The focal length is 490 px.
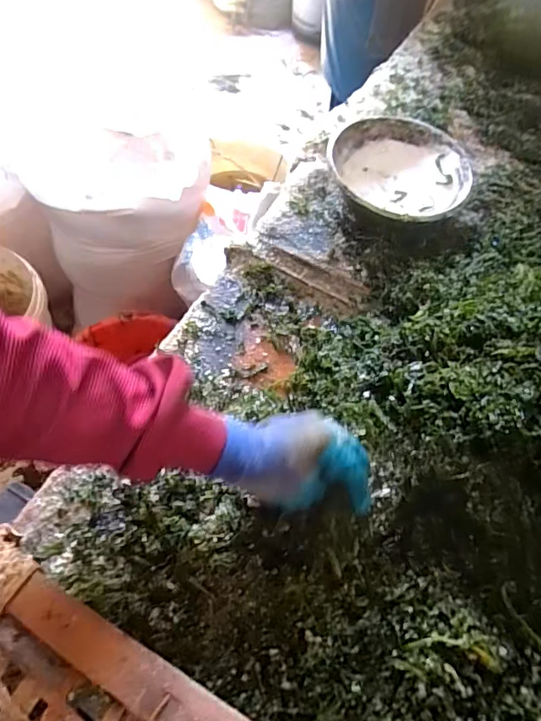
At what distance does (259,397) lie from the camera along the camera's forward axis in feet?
1.78

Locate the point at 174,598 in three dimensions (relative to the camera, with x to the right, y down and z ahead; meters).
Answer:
(-0.082, 0.203, 0.419)

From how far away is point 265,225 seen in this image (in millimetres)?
662

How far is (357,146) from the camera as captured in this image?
27.78 inches

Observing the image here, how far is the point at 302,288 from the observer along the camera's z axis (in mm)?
636

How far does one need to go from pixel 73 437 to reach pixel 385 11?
1.38 meters

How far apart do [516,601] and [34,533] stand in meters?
0.43

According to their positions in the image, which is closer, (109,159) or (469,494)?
(469,494)

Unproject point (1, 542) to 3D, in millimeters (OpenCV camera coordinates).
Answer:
(-230, 155, 420)

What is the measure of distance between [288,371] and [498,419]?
23.1 cm

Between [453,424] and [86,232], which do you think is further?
[86,232]

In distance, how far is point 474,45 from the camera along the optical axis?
882 millimetres

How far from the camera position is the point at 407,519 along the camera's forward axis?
0.47 metres

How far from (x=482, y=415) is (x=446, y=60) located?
0.73 meters

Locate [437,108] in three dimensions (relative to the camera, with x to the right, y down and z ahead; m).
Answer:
(0.273, -0.412, 0.803)

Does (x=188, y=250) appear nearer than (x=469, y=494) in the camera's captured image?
No

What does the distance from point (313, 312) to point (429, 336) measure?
15.2 cm

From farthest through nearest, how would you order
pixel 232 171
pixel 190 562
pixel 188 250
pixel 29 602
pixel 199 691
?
pixel 232 171, pixel 188 250, pixel 190 562, pixel 29 602, pixel 199 691

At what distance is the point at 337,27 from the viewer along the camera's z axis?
131.8cm

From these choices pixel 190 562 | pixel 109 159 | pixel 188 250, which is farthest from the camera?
pixel 109 159

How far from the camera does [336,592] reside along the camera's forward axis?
416 millimetres

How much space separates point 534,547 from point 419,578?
0.10 m

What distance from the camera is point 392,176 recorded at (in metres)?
0.71
